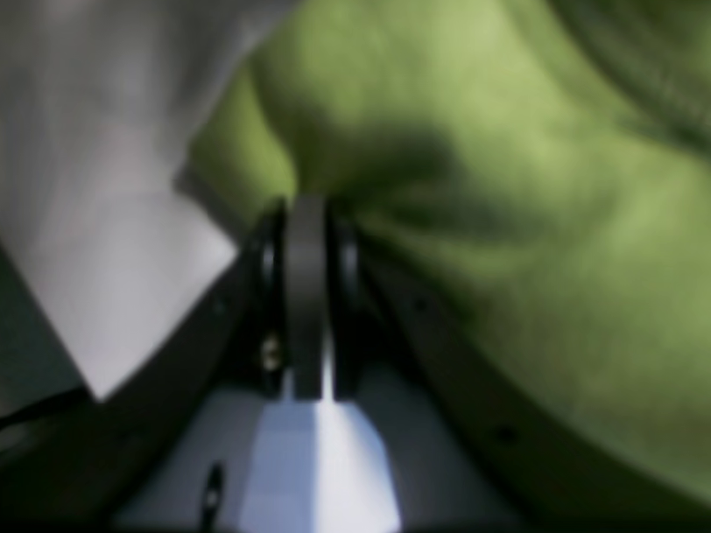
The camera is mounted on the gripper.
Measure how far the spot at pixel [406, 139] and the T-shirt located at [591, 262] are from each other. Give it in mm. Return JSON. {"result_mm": 58}
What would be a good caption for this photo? A dark gripper reaches down to a rumpled green cloth on a pale surface.
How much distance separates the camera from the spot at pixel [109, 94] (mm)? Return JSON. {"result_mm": 138}
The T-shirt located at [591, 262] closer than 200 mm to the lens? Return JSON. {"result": true}
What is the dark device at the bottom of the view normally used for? It looks like a gripper, which is normally used for grasping and moving things.
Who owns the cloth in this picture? The photo can't tell me that.
